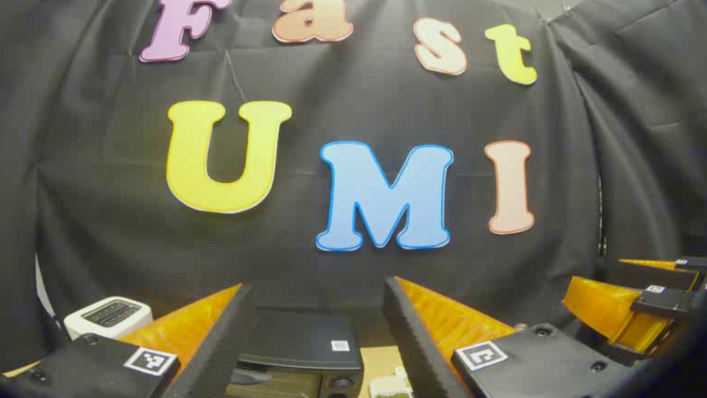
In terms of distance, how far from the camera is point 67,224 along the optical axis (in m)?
0.576

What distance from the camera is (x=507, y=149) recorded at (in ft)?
2.512

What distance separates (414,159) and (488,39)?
563 millimetres

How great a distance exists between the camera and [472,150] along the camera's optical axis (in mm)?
756

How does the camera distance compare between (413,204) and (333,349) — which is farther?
(413,204)

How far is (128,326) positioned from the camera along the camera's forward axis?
1.343 feet

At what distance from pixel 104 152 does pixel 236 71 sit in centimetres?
48.0

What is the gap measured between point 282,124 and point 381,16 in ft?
1.640

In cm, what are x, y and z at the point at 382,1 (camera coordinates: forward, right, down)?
(72.9, 12.0, -70.4)

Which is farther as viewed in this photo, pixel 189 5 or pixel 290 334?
pixel 189 5

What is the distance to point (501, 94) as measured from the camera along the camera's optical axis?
30.20 inches

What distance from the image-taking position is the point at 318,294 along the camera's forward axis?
0.722 metres

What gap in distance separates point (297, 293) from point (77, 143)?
826mm

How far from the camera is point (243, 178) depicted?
2.201ft

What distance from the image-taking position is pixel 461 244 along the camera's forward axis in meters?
0.767

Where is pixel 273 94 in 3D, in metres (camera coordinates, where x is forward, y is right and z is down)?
(0.688, -0.204, -0.307)

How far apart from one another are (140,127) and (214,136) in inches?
9.20

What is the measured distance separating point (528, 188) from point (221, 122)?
922mm

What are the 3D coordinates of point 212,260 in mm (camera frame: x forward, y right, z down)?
(670, -350, 190)

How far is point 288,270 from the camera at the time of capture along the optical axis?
27.77 inches

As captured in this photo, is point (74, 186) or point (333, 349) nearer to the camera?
point (333, 349)
